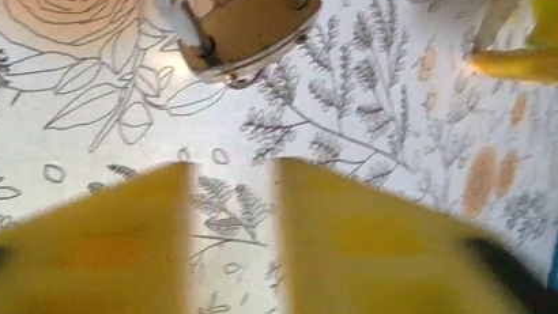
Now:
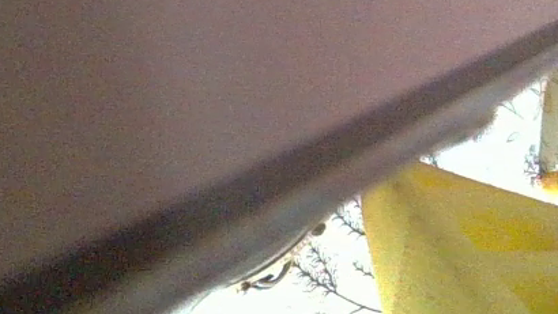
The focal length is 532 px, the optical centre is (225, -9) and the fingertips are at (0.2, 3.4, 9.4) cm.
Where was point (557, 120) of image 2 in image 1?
[499, 9]
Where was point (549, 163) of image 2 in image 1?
[482, 43]
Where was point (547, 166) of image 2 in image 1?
[480, 45]
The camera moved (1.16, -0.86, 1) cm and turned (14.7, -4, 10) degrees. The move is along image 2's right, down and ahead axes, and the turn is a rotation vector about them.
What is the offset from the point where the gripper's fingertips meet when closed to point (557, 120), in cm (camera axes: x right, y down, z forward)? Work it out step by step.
Same point in image 1: (499, 9)
Lens distortion: too large to triangulate
Depth ~ 23.5 cm
Right of the camera ~ 14.9 cm
Down from the camera ~ 5.8 cm
Offset = (right, down, depth) - fingertips = (14.9, 5.8, 23.5) - (0.2, 3.4, 9.4) = (14.7, 2.4, 14.1) cm
Is that point where the fingertips would close? no
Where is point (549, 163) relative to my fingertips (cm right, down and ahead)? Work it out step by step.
Same point in image 1: (482, 43)
Lens distortion: too large to triangulate
Depth ~ 22.3 cm
Right of the camera ~ 13.8 cm
Down from the camera ~ 7.3 cm
Offset = (right, down, depth) - fingertips = (13.8, 7.3, 22.3) - (0.2, 3.4, 9.4) = (13.6, 3.9, 12.9) cm
Is that point where the fingertips would close? no
